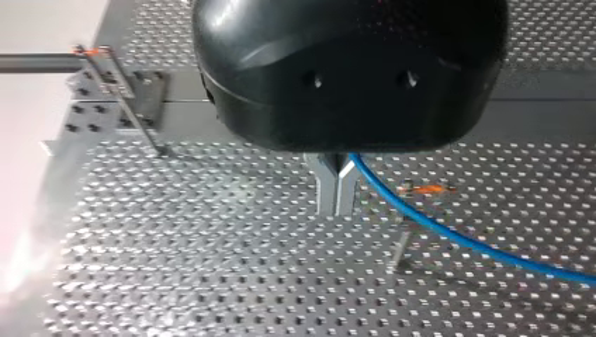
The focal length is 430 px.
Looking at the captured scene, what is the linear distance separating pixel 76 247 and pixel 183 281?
13.0 cm

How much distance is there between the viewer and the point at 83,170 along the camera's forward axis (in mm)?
521

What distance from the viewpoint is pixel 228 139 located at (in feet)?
1.75

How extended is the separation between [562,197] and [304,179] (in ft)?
0.94

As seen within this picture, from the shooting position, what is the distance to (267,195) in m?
0.49

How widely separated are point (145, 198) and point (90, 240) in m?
0.07

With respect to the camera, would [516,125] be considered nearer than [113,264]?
No

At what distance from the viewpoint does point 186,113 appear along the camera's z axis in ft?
1.83

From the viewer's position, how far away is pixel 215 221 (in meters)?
0.48

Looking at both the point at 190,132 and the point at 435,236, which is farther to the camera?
the point at 190,132

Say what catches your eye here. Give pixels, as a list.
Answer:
- blue cable [456,239]

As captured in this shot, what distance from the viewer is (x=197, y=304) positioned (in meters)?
0.43

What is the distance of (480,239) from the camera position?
1.484 feet

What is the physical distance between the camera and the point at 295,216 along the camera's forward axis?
47.7 centimetres

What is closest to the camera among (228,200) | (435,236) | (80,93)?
(435,236)

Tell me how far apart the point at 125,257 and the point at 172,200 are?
0.261 feet

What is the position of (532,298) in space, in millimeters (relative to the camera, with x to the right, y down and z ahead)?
(225, 118, 419)

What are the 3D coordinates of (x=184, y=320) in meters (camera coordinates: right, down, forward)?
(-0.116, 0.142, 0.425)
